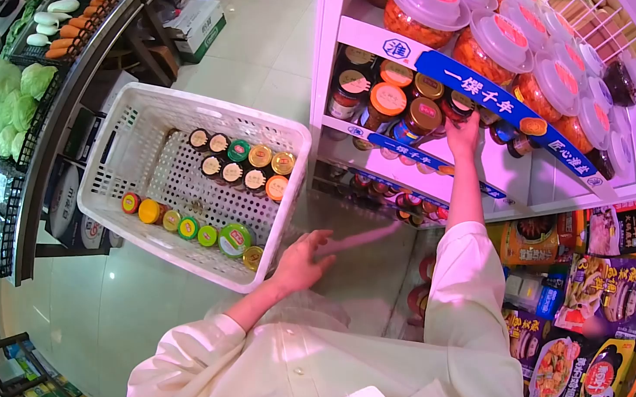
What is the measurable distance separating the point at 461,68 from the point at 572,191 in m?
0.476

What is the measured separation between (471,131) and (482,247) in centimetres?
23.0

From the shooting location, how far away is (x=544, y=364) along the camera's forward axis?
0.349 meters

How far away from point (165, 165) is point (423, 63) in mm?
848

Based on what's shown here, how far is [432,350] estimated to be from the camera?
22.6cm

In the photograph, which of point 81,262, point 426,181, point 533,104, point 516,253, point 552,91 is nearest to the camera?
point 552,91

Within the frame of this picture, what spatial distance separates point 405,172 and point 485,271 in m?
0.534

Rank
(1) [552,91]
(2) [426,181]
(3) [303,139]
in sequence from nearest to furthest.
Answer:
(1) [552,91]
(3) [303,139]
(2) [426,181]

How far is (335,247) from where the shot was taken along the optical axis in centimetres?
123.9

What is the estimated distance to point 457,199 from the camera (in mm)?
401

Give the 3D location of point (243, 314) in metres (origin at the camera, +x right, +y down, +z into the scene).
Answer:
(-0.105, 0.161, 0.337)

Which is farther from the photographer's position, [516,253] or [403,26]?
[516,253]

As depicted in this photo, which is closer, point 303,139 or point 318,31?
point 318,31

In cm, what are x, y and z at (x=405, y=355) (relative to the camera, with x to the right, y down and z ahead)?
(9.0, 16.2, 23.1)

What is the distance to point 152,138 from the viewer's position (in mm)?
766

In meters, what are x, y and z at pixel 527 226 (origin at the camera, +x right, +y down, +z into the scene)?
(0.632, 0.078, 0.622)

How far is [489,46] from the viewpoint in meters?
0.221

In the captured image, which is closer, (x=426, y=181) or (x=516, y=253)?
(x=516, y=253)

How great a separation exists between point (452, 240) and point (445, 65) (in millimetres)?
250

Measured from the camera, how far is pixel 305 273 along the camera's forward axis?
15.29 inches

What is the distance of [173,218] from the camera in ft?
2.332

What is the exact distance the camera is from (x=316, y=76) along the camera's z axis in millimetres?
398

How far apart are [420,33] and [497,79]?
0.111 m
